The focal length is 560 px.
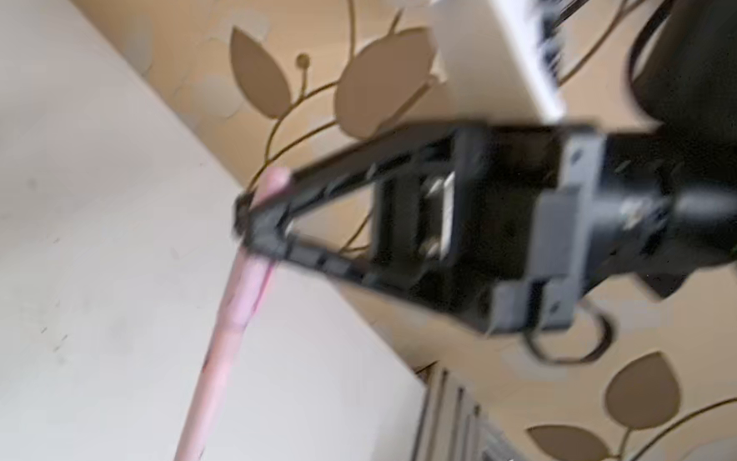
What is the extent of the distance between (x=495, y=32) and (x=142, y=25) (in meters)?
0.57

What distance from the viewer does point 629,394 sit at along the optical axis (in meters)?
0.72

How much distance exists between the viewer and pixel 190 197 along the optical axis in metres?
0.57

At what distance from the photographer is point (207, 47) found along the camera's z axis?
0.67 m

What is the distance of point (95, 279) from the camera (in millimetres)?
411

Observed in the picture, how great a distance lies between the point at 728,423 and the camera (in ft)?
2.33

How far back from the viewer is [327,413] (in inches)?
21.00

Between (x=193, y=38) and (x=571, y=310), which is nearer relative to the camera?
(x=571, y=310)

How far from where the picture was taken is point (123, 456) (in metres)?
0.34

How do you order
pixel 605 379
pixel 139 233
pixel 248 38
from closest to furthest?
pixel 139 233, pixel 248 38, pixel 605 379

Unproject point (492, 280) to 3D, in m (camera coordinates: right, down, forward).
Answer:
(0.041, 0.018, 0.222)

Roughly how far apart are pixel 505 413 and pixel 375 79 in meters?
0.42

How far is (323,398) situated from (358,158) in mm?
368

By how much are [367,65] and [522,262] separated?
469 millimetres

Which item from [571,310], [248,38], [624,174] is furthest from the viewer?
[248,38]

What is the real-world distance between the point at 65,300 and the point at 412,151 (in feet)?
0.97

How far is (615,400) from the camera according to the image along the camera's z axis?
727 mm

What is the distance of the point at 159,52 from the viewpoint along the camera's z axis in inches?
26.81

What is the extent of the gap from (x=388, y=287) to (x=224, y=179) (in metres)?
0.45

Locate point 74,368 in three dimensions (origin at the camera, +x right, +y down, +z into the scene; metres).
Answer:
(-0.207, 0.091, 0.353)

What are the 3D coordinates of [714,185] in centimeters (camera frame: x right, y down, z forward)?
(12.7, -1.4, 26.8)

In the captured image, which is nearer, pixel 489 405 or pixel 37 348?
pixel 37 348
